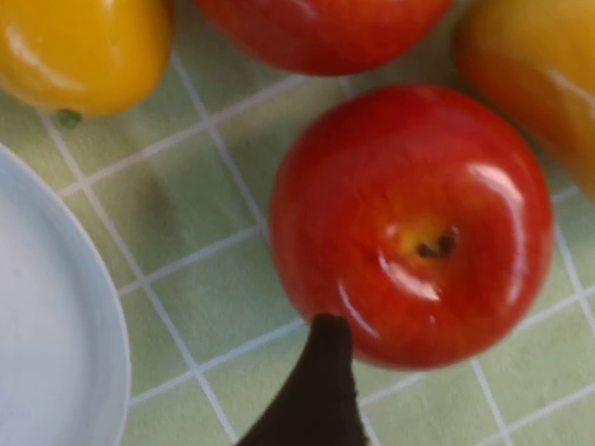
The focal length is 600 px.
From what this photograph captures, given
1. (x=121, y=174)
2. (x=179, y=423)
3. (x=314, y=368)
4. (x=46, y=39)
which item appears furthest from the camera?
(x=179, y=423)

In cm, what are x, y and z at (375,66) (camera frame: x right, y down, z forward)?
(2.1, -4.2, 16.3)

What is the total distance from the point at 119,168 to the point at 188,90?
35 mm

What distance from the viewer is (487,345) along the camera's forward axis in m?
0.17

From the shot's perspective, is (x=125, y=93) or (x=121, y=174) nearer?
(x=125, y=93)

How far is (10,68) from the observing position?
0.508 feet

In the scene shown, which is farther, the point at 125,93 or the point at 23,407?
the point at 23,407

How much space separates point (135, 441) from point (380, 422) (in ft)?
0.30

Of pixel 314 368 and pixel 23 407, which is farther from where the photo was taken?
pixel 23 407

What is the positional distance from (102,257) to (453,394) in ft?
0.46

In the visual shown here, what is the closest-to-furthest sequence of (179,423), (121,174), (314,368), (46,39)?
(314,368) < (46,39) < (121,174) < (179,423)

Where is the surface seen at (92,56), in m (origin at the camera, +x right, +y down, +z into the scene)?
(-0.052, -0.042, 0.155)

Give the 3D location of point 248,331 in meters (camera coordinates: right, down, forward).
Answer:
(-0.018, 0.040, 0.220)

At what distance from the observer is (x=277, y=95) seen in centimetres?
20.4

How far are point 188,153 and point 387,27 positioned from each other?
8.6 centimetres

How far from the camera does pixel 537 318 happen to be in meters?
0.23

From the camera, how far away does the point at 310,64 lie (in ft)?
0.52

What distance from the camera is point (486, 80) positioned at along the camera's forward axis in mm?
179

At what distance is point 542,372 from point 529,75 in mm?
120

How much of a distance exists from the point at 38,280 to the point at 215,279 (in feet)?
0.20

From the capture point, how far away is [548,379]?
232 mm

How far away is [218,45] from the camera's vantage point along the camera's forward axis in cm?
19.9

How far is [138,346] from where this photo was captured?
220 mm
